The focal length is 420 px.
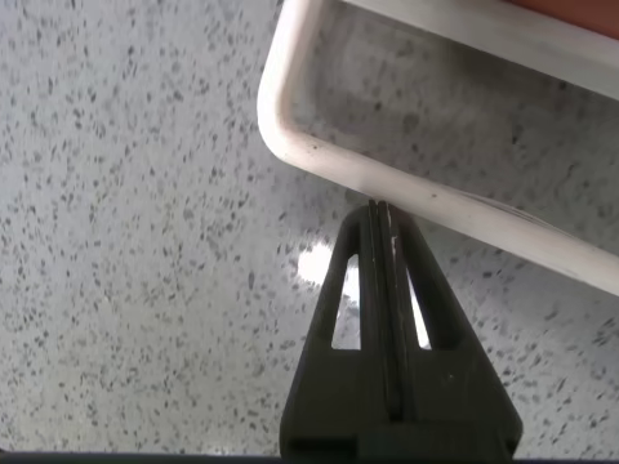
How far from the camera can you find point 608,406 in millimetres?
155

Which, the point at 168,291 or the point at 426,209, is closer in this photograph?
the point at 426,209

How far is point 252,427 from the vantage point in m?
0.20

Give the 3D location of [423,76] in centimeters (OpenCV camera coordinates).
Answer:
(4.1, -5.6, 14.8)

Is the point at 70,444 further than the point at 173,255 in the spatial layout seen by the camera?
Yes

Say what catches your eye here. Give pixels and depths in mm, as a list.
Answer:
- white loop handle (553, 251): 128 mm

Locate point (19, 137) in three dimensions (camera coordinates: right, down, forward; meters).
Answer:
(-0.127, -0.042, 0.194)

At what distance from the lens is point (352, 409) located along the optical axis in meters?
0.06

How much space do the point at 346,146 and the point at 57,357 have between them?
178mm

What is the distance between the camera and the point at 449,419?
59mm

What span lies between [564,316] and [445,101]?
9.4 cm

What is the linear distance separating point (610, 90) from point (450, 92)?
5.2 centimetres

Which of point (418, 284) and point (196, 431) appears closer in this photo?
point (418, 284)

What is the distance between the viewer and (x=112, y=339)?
20.6 cm

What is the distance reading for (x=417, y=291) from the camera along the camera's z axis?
9.2 centimetres

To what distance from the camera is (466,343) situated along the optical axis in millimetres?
72

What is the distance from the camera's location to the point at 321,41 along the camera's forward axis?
155 millimetres

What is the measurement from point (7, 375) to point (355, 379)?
0.23 meters
